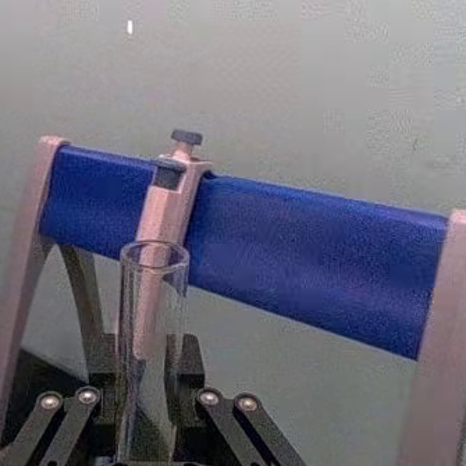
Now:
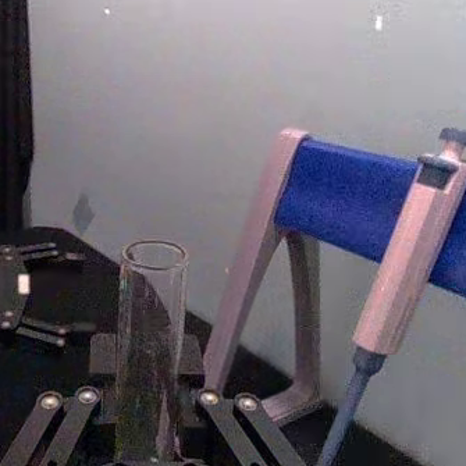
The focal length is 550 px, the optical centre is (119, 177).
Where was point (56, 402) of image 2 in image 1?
on the gripper
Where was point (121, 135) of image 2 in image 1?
out of view
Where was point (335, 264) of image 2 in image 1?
[116, 265]
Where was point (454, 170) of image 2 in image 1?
[183, 170]
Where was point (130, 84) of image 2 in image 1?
out of view
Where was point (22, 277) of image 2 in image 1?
out of view
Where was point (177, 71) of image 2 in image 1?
out of view
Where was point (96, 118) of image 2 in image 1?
out of view
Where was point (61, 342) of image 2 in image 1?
out of view
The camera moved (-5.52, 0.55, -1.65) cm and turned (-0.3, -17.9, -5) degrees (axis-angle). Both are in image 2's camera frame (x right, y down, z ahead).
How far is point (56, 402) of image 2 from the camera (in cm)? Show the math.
Same point in image 1: it moves with the camera, so can't triangulate
Depth by eye ≈ 13.3 cm
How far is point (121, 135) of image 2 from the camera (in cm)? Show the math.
Same point in image 1: out of view, so can't triangulate
Depth by eye ≈ 81.9 cm
